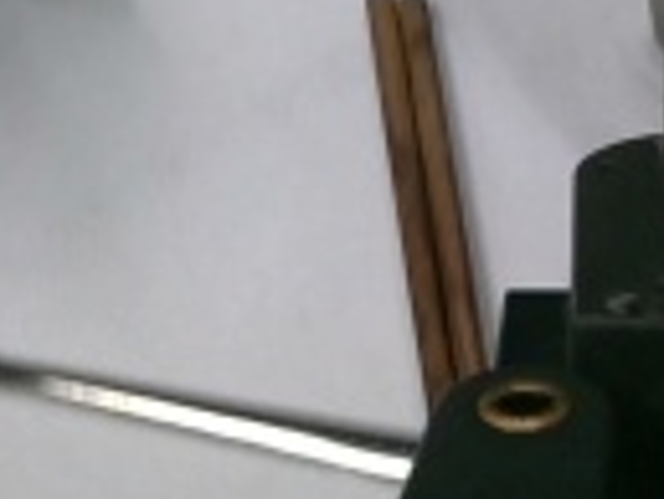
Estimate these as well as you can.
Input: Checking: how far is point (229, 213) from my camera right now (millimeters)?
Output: 241 mm.
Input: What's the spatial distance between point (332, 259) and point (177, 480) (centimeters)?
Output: 4.9 cm.
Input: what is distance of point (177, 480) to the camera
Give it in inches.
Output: 8.5 in.
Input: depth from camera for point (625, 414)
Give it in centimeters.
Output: 7.4 cm.
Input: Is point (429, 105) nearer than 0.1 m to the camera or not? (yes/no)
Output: No.
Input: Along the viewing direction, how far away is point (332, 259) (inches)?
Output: 9.0 in.
